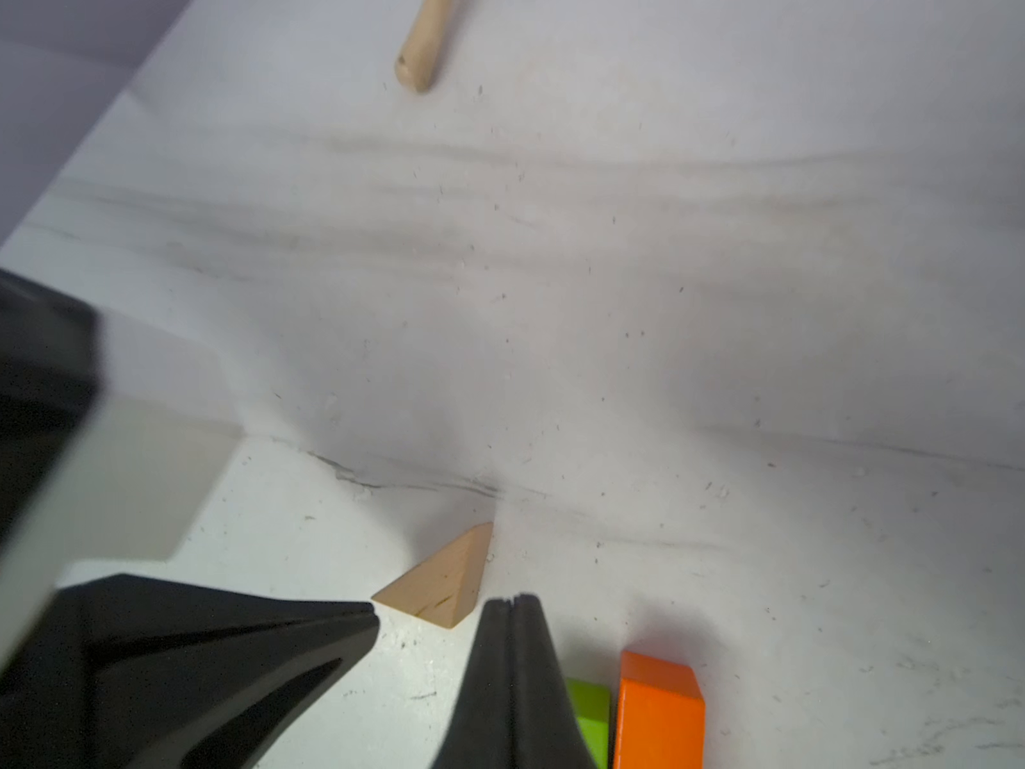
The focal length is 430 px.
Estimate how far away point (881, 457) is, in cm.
17.9
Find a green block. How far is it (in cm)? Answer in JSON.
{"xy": [589, 695], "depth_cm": 17.8}
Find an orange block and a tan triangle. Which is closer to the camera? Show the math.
Orange block: pixel (662, 711), depth ≈ 15.5 cm
Tan triangle: pixel (435, 591), depth ≈ 18.4 cm
Compare the depths: 15.5 < 18.4
Closer: orange block
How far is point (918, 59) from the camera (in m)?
0.207
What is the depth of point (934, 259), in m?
0.189
